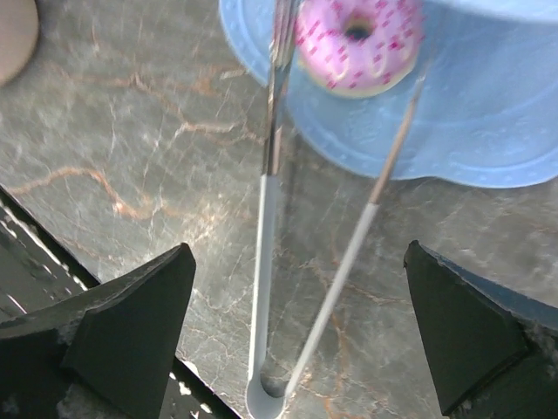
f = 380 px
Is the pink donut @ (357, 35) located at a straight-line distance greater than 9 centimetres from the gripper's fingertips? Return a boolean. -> True
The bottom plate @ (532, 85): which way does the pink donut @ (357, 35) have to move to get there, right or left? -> right
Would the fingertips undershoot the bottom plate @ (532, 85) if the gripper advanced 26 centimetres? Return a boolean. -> False
